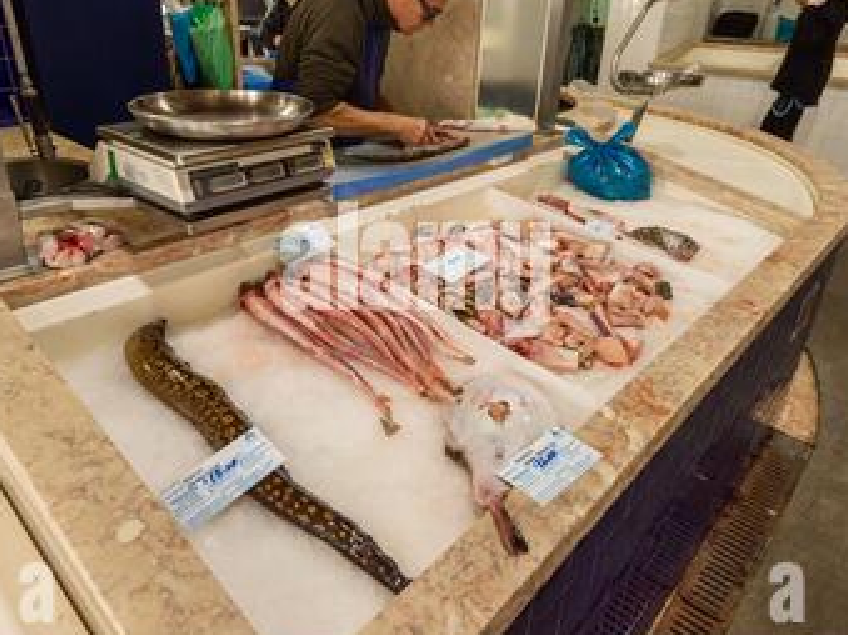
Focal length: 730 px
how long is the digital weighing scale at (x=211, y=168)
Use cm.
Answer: Approximately 38.0 centimeters.
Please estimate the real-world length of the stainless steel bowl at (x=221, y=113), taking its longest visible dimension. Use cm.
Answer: Approximately 30.5 centimeters.
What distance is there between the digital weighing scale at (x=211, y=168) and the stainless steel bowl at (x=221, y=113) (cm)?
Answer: Approximately 21.2 centimeters.
